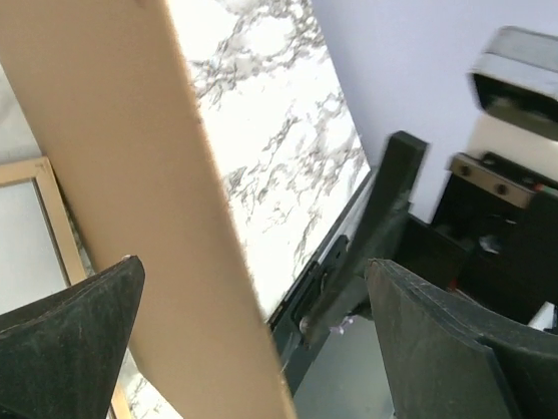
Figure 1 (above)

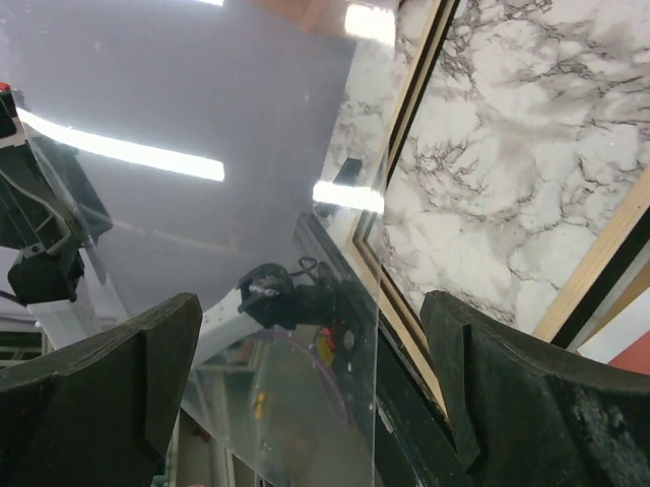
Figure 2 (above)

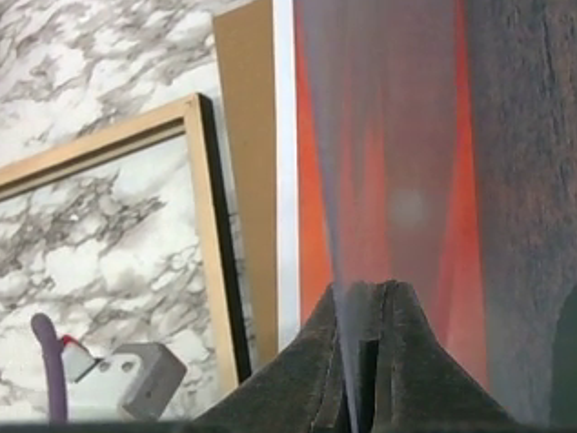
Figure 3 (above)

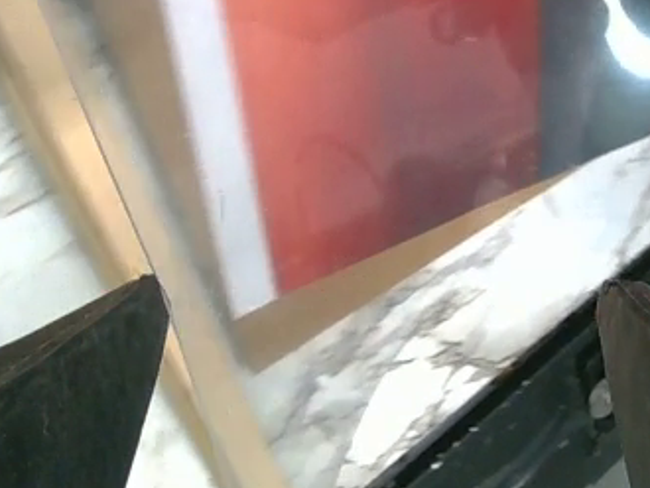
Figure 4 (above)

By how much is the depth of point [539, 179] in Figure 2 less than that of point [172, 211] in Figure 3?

26.8 cm.

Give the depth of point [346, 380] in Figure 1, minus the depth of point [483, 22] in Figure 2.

36.1 cm.

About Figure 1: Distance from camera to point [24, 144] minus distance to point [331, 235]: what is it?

Approx. -37.6 cm.

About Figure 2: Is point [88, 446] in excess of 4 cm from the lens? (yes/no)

Yes.

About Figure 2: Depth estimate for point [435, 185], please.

Approx. 44.0 cm.

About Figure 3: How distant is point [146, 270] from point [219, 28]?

Approx. 20.1 cm.

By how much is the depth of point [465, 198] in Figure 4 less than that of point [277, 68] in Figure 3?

23.8 cm.

